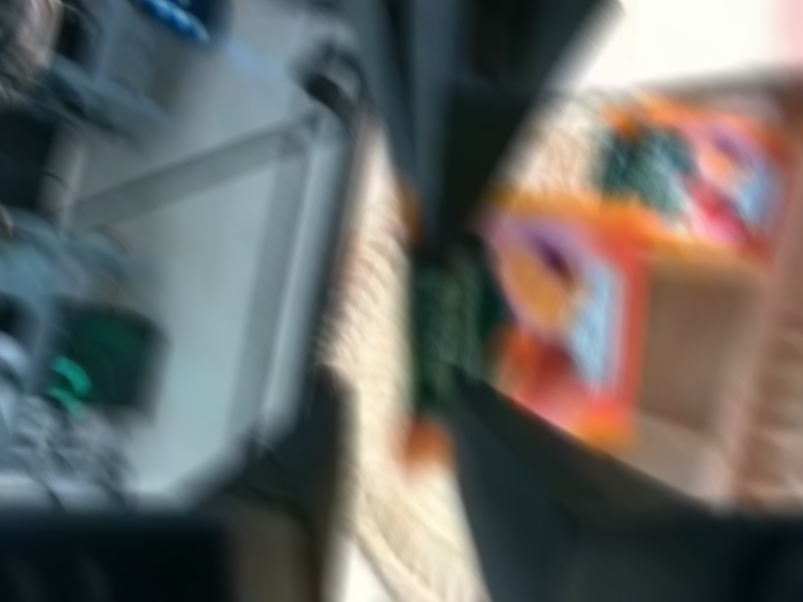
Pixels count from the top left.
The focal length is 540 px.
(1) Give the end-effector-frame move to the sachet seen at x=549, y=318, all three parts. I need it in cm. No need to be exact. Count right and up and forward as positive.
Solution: [+4, +1, +2]
